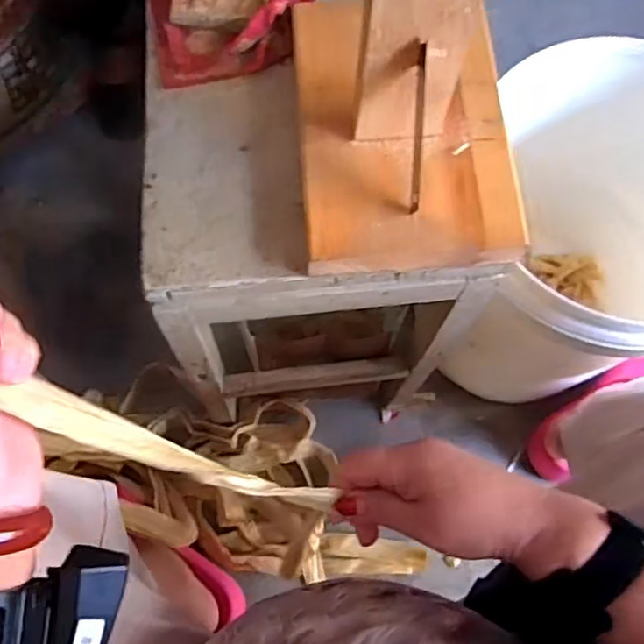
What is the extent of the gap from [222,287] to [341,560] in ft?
1.618

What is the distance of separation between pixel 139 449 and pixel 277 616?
14.9 centimetres

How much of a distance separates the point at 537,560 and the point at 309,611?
5.54 inches

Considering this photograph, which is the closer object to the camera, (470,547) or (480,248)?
(470,547)

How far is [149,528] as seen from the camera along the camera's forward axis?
702 millimetres

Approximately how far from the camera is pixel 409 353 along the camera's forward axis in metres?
0.683

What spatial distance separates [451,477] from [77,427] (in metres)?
0.204

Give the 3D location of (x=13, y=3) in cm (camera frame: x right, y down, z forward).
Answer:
(-39.2, -40.2, 82.9)

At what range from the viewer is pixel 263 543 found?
783 mm

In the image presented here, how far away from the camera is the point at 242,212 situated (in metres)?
0.453

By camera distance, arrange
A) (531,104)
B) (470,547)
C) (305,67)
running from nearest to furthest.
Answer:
1. (470,547)
2. (305,67)
3. (531,104)

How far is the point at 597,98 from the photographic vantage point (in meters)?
0.779

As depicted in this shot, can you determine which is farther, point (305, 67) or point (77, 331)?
point (77, 331)

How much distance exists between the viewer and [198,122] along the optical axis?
486 mm

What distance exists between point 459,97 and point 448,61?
0.263ft

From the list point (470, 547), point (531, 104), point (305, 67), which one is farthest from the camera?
point (531, 104)

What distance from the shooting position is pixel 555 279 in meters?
0.917

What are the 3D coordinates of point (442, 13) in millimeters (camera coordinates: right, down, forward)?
(62, -161, 354)

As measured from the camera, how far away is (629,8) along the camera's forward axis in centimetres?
110.1

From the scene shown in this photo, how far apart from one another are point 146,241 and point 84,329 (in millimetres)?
524

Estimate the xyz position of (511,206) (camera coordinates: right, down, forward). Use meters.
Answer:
(0.121, -0.073, 0.431)

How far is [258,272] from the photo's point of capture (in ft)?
1.426
